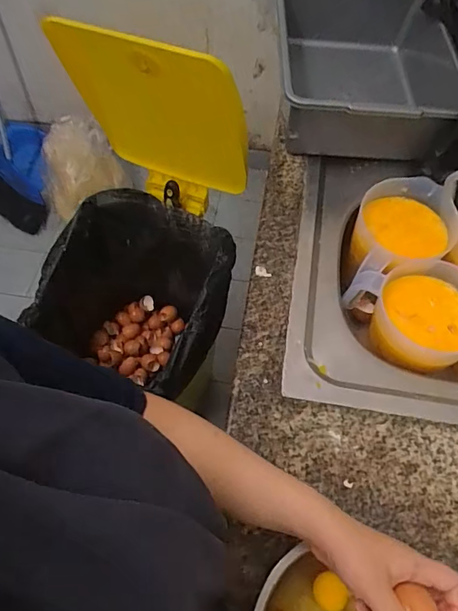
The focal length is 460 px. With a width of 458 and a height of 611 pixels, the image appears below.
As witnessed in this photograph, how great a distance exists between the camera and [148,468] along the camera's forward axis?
279mm

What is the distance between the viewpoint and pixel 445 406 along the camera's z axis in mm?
595

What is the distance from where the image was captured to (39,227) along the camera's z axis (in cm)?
172.7

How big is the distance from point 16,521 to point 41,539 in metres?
0.016

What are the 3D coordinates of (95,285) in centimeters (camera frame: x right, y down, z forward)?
(-33.3, -5.0, 114.7)

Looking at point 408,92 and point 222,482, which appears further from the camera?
point 408,92

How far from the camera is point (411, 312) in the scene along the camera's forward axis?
663 mm

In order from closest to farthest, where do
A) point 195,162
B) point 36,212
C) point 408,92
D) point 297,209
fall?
point 297,209 < point 195,162 < point 408,92 < point 36,212

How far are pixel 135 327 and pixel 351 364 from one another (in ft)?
2.362

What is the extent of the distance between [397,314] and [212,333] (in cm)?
37.1

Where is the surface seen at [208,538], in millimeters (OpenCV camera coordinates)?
(-14, 158, 311)

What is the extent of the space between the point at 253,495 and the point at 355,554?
9.2cm

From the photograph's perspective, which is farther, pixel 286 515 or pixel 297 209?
pixel 297 209

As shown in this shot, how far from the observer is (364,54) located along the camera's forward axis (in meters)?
0.999

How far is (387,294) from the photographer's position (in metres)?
0.670

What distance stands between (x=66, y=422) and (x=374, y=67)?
106.6cm

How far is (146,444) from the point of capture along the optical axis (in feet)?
0.949

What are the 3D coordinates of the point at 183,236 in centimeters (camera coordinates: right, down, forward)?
(-9.9, -15.0, 100.0)

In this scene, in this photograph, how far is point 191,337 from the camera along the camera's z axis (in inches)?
34.56

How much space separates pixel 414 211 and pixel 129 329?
2.503ft

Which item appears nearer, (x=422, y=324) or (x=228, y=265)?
(x=422, y=324)

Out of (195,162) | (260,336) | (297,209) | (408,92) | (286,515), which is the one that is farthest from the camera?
(408,92)

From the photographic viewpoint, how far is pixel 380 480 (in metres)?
0.543
